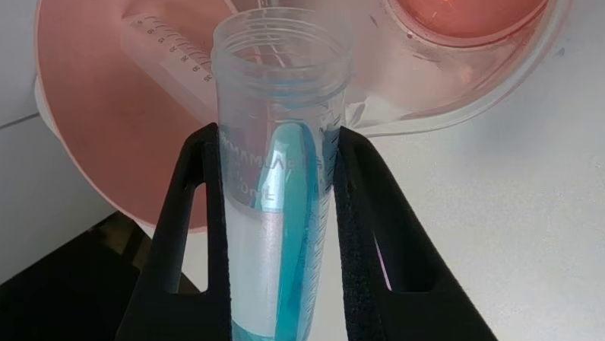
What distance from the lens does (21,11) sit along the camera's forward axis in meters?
0.315

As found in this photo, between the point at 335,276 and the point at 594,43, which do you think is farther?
the point at 335,276

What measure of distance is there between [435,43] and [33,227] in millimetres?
569

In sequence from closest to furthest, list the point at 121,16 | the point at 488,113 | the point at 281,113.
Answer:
1. the point at 281,113
2. the point at 488,113
3. the point at 121,16

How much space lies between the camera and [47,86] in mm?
258

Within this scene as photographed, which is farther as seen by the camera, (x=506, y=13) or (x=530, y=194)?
(x=530, y=194)

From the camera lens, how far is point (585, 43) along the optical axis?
21.1cm

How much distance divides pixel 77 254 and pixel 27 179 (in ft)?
2.054

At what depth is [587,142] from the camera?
226 mm

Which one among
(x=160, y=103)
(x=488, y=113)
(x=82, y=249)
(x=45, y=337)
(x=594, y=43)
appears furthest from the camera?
(x=82, y=249)

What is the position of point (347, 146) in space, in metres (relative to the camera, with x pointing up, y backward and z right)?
(0.006, -0.118, 0.010)

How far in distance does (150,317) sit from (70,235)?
768 mm

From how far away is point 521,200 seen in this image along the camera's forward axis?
249mm

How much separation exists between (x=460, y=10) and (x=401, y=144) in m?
0.073

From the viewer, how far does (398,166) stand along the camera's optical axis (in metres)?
0.271

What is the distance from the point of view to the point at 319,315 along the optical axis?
344 mm

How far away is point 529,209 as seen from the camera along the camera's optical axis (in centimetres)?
24.9

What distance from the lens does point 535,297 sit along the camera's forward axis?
266 millimetres

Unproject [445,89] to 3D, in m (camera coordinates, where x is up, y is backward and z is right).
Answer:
(0.039, -0.243, 0.067)

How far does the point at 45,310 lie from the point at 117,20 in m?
0.857

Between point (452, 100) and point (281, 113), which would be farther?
point (452, 100)

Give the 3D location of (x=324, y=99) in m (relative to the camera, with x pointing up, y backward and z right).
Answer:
(0.015, -0.107, 0.004)

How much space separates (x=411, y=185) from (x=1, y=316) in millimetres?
891
